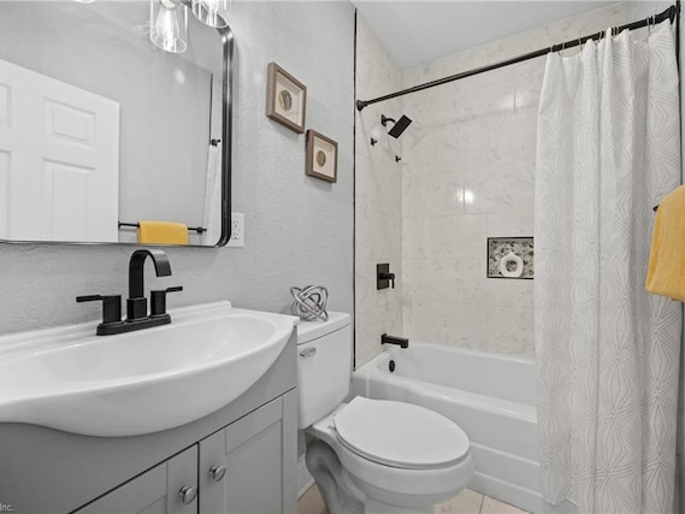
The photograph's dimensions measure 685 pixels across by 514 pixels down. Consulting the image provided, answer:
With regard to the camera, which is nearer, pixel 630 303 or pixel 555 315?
pixel 630 303

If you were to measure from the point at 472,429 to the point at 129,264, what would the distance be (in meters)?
1.51

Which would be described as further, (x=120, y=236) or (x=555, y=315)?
(x=555, y=315)

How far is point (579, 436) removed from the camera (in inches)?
45.0

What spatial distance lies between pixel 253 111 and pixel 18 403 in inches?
43.5

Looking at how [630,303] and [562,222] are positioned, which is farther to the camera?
[562,222]

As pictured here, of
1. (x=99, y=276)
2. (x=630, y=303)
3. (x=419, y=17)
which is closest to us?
(x=99, y=276)

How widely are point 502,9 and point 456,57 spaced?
445 millimetres

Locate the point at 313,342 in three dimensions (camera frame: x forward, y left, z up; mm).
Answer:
(1099, 95, -292)

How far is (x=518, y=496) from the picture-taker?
1362 mm

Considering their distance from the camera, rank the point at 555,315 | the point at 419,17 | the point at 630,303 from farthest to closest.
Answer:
the point at 419,17, the point at 555,315, the point at 630,303

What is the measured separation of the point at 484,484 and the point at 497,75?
2347 millimetres

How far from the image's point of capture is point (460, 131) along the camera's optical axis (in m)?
2.20

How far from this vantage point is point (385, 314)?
221cm

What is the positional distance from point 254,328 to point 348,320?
0.43m

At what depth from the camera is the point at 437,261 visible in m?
2.30

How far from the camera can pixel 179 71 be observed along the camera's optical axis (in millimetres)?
1047

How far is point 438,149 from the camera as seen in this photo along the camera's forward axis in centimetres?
229

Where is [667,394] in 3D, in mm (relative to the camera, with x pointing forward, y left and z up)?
(1004, -1072, -452)

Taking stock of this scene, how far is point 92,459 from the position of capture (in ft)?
1.68

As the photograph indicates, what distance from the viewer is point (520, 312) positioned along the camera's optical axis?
1988 millimetres

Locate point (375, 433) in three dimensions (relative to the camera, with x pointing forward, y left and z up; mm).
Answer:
(1150, -121, -638)

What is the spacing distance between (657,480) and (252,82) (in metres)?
2.00
